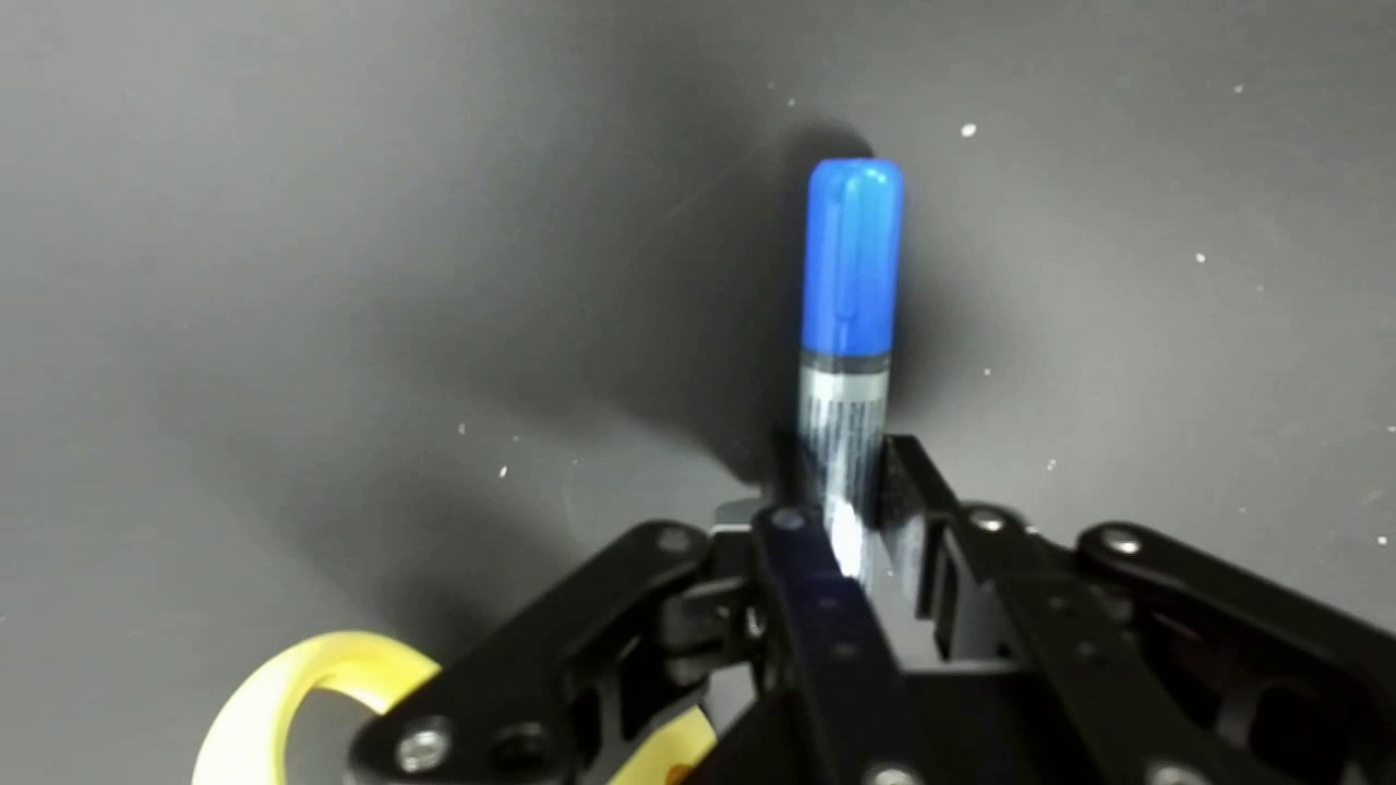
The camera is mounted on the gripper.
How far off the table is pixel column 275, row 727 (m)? 0.056
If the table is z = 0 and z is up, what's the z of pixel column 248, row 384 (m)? 0.000
